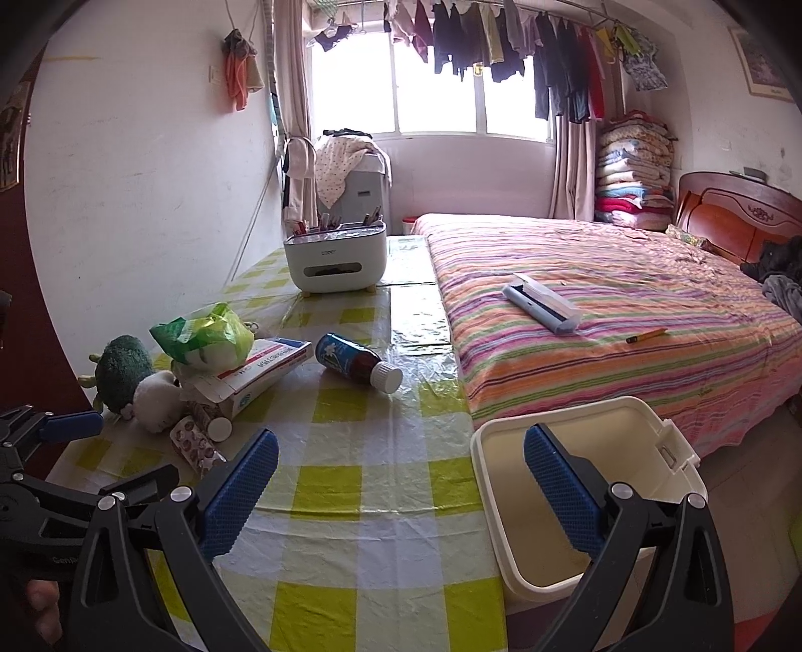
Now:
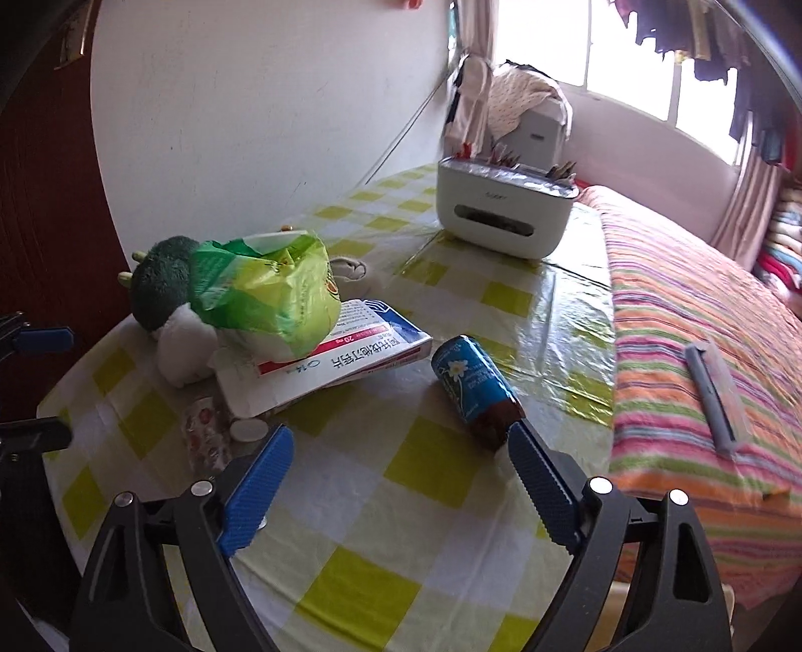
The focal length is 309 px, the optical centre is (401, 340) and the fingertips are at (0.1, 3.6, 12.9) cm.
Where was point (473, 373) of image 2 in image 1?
[339, 346]
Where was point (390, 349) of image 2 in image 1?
[288, 352]
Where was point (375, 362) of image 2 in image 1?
[282, 360]
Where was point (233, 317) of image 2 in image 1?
[201, 340]
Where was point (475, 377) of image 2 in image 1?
[341, 347]
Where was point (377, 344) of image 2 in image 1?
[279, 352]
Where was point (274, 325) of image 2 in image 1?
[225, 337]
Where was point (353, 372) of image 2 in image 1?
[272, 367]
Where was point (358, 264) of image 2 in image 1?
[252, 324]
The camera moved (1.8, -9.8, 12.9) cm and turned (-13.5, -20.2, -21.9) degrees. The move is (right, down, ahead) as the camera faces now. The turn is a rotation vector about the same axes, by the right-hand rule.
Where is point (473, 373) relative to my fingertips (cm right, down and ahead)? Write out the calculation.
In image 1: (339, 346)
Lens distortion: small
Corrected for the turn = (339, 346) rotated by (13.5, 20.2, 21.9) degrees = (463, 270)
Parallax in y = 270 - 373 = -103 px
Pixels from centre = 270 - 340 = -70 px
Depth = (focal length * move down - pixels from centre * move ahead) / parallax = (309 * (-9.8) - (-70) * 12.9) / (-103) = (-3028.2 - (-903)) / (-103) = -2125.2 / (-103) = 20.6 cm
Right of the camera ~ 5.0 cm
Down from the camera ~ 2.2 cm
Offset = (right, down, depth) - fingertips = (5.0, 2.2, 20.6) - (0.1, 3.6, 12.9) = (4.9, -1.4, 7.7) cm
Between the fingers? no
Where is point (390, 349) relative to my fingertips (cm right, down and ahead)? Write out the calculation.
In image 1: (288, 352)
Lens distortion: small
Corrected for the turn = (288, 352) rotated by (13.5, 20.2, 21.9) degrees = (415, 259)
Parallax in y = 259 - 349 = -90 px
Pixels from centre = 259 - 340 = -81 px
Depth = (focal length * move down - pixels from centre * move ahead) / parallax = (309 * (-9.8) - (-81) * 12.9) / (-90) = (-3028.2 - (-1044.9)) / (-90) = -1983.3 / (-90) = 22.0 cm
Right of the camera = (x - centre x) * depth / focal length = (390 - 401) * 22.0 / 309 = -0.8 cm
Down from the camera = (y - centre y) * depth / focal length = (349 - 340) * 22.0 / 309 = 0.6 cm
Offset = (right, down, depth) - fingertips = (-0.8, 0.6, 22.0) - (0.1, 3.6, 12.9) = (-0.9, -3.0, 9.1) cm
Between the fingers? no
